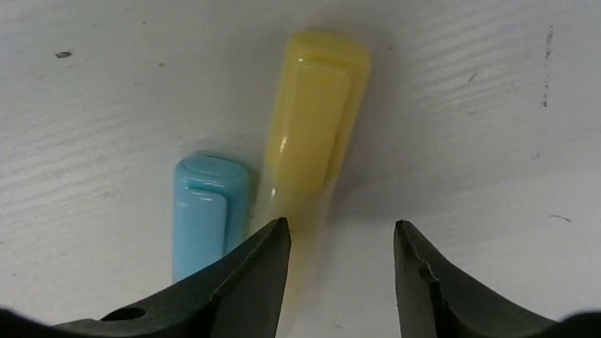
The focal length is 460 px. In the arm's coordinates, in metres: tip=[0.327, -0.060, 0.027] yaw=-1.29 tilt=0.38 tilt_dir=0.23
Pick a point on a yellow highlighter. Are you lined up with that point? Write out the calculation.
Yellow highlighter: at (314, 114)
Going straight down, the gripper lands at: (342, 203)
Error right in the picture ~ -0.008 m
Error up in the picture ~ 0.039 m
Picture right, in the arm's axes = (cos(yaw), sin(yaw)) = (cos(-1.29), sin(-1.29)) = (0.277, -0.961)
Picture up, in the arm's axes = (-sin(yaw), cos(yaw)) = (0.961, 0.277)
Move = error right * picture right + error up * picture up = -0.008 * (0.277, -0.961) + 0.039 * (0.961, 0.277) = (0.035, 0.018) m
New position = tip + move = (0.327, -0.060) + (0.035, 0.018) = (0.362, -0.042) m
Length of the move = sqrt(0.035**2 + 0.018**2) = 0.039 m
Lined up (within 0.02 m)? 0.039 >= 0.02, so no
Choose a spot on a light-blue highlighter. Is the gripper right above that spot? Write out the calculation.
Light-blue highlighter: at (208, 213)
Going straight down, the gripper lands at: (342, 203)
Error right in the picture ~ -0.043 m
Error up in the picture ~ 0.004 m
Picture right, in the arm's axes = (cos(yaw), sin(yaw)) = (cos(-1.29), sin(-1.29)) = (0.277, -0.961)
Picture up, in the arm's axes = (-sin(yaw), cos(yaw)) = (0.961, 0.277)
Move = error right * picture right + error up * picture up = -0.043 * (0.277, -0.961) + 0.004 * (0.961, 0.277) = (-0.008, 0.042) m
New position = tip + move = (0.327, -0.060) + (-0.008, 0.042) = (0.319, -0.018) m
Length of the move = sqrt((-0.008)**2 + 0.042**2) = 0.043 m
Lined up (within 0.02 m)? 0.043 >= 0.02, so no
